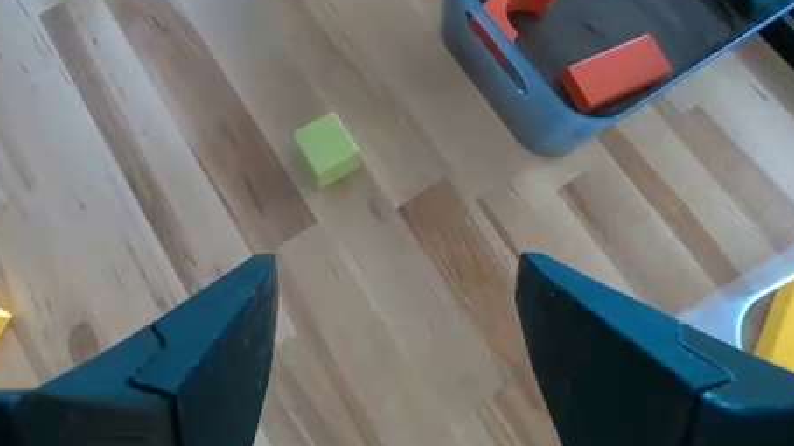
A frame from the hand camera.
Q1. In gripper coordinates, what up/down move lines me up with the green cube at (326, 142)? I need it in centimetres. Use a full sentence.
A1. In the tool frame, the vertical correction needed to align with the green cube at (326, 142) is 4.1cm down.

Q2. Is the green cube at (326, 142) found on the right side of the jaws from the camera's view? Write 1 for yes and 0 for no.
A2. 0

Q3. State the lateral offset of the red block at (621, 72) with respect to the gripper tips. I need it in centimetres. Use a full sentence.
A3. I need to move sideways to line up with the red block at (621, 72), and the move is 16.2cm to the right.

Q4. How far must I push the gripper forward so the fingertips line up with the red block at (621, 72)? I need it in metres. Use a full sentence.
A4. For the fingertips to be even with the red block at (621, 72), the arm must advance 0.267m.

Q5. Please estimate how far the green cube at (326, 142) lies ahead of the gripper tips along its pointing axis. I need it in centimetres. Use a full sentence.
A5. The green cube at (326, 142) lies ahead of the gripper tips, along the gripper axis, by 22.4cm.

